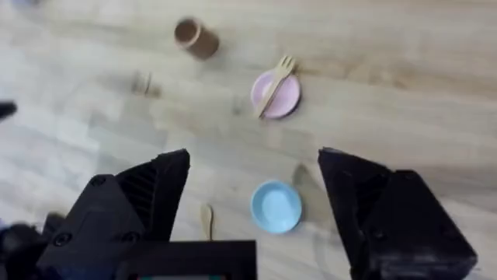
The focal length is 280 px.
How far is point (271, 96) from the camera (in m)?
0.459
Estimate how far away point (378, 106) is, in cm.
41.1
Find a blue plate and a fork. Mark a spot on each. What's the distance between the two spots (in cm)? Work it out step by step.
Blue plate: pixel (276, 203), depth ≈ 43.6 cm
Fork: pixel (283, 69), depth ≈ 45.7 cm
Offset in the image plane ≈ 21.1 cm
Depth offset = 45.7 − 43.6 = 2.1 cm
Distance = √(offset in the image plane² + depth offset²) = √(21.1² + 2.1²) = 21.2 cm
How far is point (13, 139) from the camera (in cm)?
67.0
